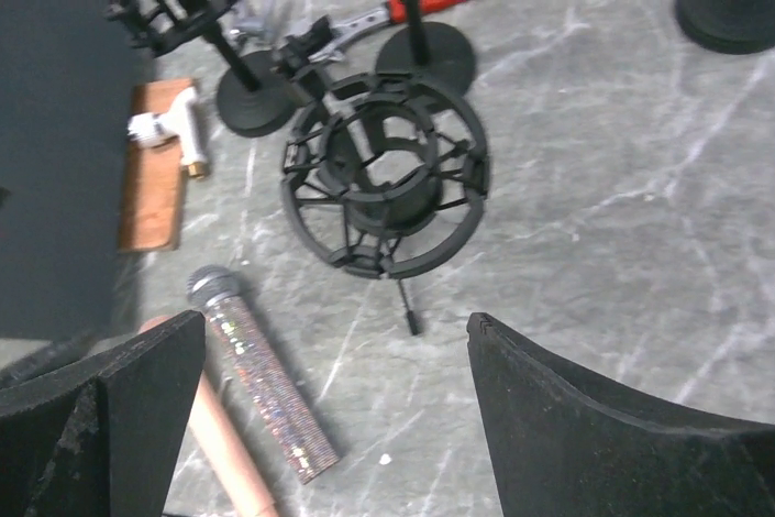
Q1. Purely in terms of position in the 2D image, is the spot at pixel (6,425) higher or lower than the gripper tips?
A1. Lower

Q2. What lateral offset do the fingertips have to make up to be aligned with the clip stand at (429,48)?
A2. Right 86 mm

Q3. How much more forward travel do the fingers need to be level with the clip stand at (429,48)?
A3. 415 mm

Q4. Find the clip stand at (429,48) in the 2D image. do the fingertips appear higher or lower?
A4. Lower

